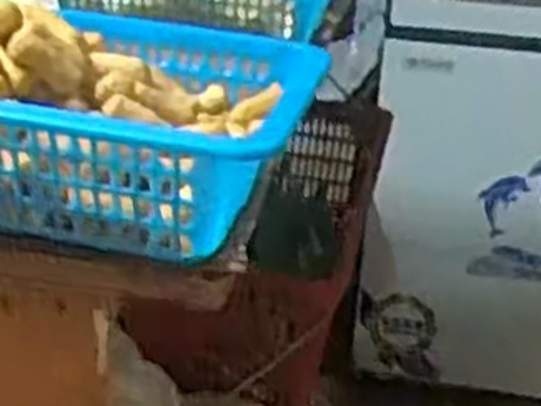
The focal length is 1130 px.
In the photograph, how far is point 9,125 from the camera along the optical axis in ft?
1.68

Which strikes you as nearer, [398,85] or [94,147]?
[94,147]

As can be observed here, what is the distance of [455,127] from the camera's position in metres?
1.88

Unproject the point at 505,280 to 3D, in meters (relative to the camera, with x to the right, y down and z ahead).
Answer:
(0.408, 0.135, 1.987)

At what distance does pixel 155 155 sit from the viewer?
0.51 m

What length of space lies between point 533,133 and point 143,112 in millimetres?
1357

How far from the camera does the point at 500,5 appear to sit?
5.907 feet

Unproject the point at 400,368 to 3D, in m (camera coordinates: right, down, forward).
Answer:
(0.233, 0.297, 2.030)

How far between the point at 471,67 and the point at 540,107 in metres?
0.12

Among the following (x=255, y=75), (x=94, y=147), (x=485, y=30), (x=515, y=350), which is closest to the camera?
(x=94, y=147)

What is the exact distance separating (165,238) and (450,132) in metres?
1.39

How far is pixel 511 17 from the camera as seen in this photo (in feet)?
5.92

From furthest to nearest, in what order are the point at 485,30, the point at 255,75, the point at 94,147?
the point at 485,30 > the point at 255,75 > the point at 94,147

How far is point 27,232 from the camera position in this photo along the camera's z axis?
55.1cm

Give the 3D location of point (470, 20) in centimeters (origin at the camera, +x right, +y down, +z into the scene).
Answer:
(31.2, -28.4, 181.6)

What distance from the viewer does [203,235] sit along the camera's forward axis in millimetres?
540

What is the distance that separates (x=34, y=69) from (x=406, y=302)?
143.7 centimetres

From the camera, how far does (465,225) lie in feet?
6.38

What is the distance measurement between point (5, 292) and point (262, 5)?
37.6 centimetres

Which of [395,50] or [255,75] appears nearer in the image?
[255,75]

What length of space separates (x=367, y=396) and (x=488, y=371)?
0.996 feet

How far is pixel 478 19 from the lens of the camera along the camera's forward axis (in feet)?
5.93

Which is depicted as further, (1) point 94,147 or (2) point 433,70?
(2) point 433,70
